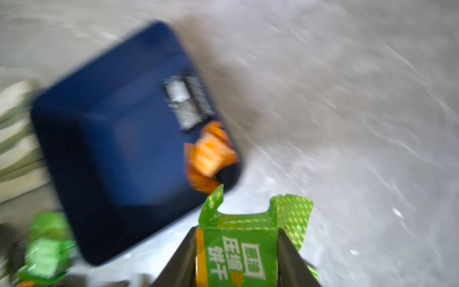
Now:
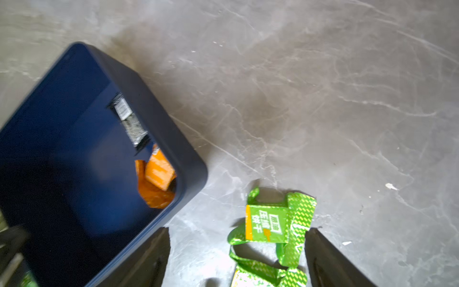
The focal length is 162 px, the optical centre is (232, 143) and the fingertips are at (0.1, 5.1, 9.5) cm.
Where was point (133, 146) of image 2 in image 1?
[180, 129]
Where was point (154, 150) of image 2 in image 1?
[201, 137]
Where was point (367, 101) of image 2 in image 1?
[392, 140]
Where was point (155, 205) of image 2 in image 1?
[199, 188]
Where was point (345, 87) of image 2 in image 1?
[378, 124]
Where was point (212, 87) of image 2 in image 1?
[264, 93]
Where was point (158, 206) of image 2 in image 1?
[203, 190]
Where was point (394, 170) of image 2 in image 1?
[403, 201]
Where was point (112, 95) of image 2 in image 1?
[166, 75]
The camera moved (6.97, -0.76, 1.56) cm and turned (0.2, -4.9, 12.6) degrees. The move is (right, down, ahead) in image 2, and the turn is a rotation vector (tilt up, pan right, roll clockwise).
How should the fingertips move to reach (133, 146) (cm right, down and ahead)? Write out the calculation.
Same point in image 1: (180, 129)
Lens distortion: small
Without the rotation = (180, 129) rotated by (-0.2, 4.9, -12.6) degrees = (193, 140)
Parallax in x = 193 - 133 = 60 px
Pixels from centre = 193 - 232 = -39 px
Depth = (focal length * move right - pixels from centre * move ahead) / parallax = (162 * 6.97 - (-39) * 1.56) / 60 = (1129.14 - (-60.84)) / 60 = 1189.98 / 60 = 19.8 cm
Right of the camera = (x - centre x) * depth / focal length = (133 - 232) * 19.8 / 162 = -12.1 cm
Down from the camera = (y - centre y) * depth / focal length = (146 - 143) * 19.8 / 162 = 0.4 cm
Offset = (right, down, depth) - fingertips = (-12.1, 0.4, 19.8) - (0.1, 5.1, 9.5) = (-12.2, -4.7, 10.3) cm
Would closing now pinch that exact spot? no
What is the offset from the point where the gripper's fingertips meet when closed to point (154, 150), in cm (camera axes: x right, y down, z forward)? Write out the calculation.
Same point in image 1: (201, 137)
Lens distortion: small
Without the rotation = (201, 137) rotated by (-0.2, 4.9, -12.6) degrees = (215, 143)
Parallax in x = 215 - 154 = 61 px
Pixels from centre = 215 - 232 = -17 px
Depth = (focal length * move right - pixels from centre * move ahead) / parallax = (162 * 6.97 - (-17) * 1.56) / 61 = (1129.14 - (-26.52)) / 61 = 1155.66 / 61 = 18.9 cm
Right of the camera = (x - centre x) * depth / focal length = (154 - 232) * 18.9 / 162 = -9.1 cm
Down from the camera = (y - centre y) * depth / focal length = (150 - 143) * 18.9 / 162 = 0.8 cm
Offset = (right, down, depth) - fingertips = (-9.1, 0.8, 18.9) - (0.1, 5.1, 9.5) = (-9.2, -4.3, 9.4) cm
Would closing now pinch that exact spot? no
